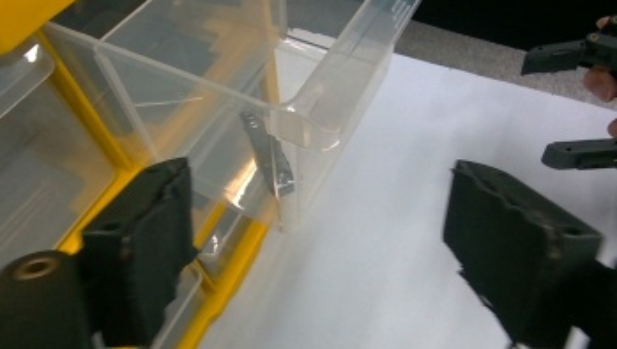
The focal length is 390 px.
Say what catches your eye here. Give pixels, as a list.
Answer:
- clear drawer [299, 73]

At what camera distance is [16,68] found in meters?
0.11

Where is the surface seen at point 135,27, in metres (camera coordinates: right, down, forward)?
(-0.058, -0.049, 0.125)

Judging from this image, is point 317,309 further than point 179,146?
Yes

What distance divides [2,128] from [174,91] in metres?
0.06

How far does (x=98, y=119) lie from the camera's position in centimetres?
14.8

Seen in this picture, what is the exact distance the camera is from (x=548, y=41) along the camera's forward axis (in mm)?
1266

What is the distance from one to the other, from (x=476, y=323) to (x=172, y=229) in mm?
340

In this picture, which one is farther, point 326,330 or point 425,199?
point 425,199

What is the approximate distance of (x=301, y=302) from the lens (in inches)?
14.08

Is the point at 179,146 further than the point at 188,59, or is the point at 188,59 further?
the point at 188,59

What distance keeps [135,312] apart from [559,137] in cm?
50.8

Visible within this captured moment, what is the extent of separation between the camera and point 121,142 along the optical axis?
6.28 inches

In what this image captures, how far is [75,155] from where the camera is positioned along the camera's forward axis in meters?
0.15

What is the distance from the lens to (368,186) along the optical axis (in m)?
0.42

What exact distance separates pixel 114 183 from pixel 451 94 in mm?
433

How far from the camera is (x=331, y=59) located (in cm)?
10.2

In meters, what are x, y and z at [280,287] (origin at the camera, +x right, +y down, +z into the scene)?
(-0.028, 0.108, 0.365)
